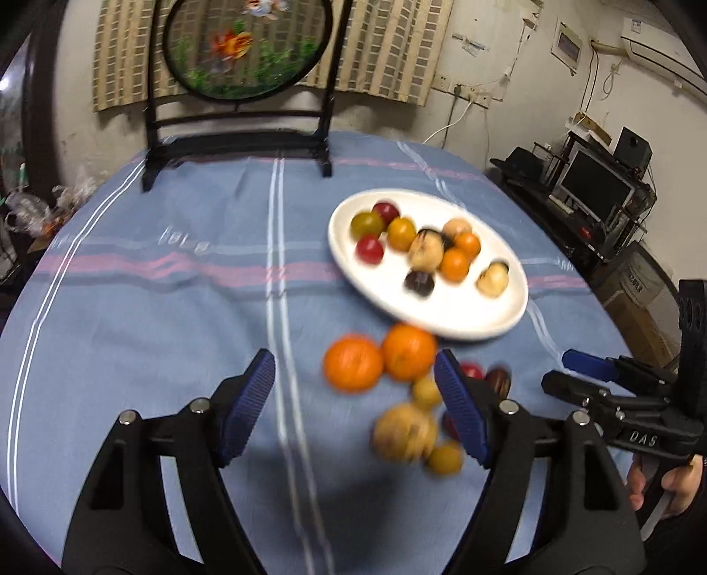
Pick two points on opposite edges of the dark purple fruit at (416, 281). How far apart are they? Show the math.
Real span ≈ 3.1 cm
Opposite edges: (405, 278), (433, 287)
Apparent span = √((433 - 405)² + (287 - 278)²) = 29 px
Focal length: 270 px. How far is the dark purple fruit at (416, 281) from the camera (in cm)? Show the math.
Depth = focal length · real span / apparent span = 270 · 3.1 / 29 = 28.9 cm
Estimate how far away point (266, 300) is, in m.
0.247
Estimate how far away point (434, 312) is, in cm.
27.1
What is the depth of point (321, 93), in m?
0.911
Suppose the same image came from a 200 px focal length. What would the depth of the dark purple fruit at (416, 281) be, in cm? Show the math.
Depth = focal length · real span / apparent span = 200 · 3.1 / 29 = 21.4 cm
